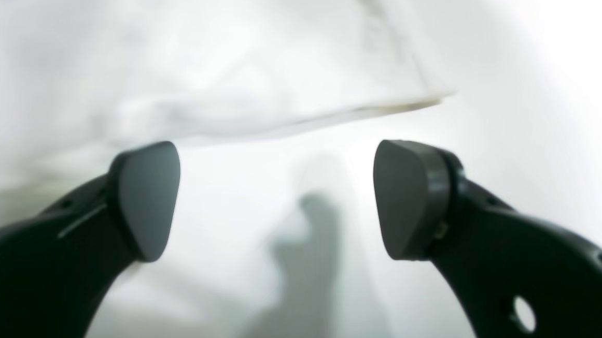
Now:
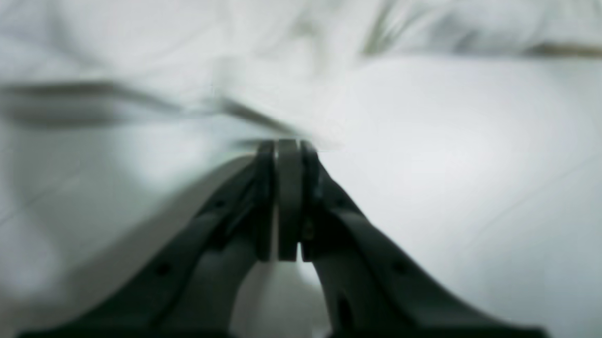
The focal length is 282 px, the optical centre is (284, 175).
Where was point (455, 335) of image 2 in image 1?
on the gripper
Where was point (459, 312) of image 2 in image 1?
on the gripper
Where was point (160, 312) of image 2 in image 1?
on the gripper
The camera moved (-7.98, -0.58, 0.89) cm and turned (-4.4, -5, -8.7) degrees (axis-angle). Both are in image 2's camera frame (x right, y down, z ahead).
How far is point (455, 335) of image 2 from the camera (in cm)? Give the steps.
Match in image 1: it moves with the camera, so can't triangulate
Depth by eye ~ 4.1 cm
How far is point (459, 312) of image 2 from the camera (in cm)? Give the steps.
Match in image 1: it moves with the camera, so can't triangulate
Depth by eye ~ 5.1 cm
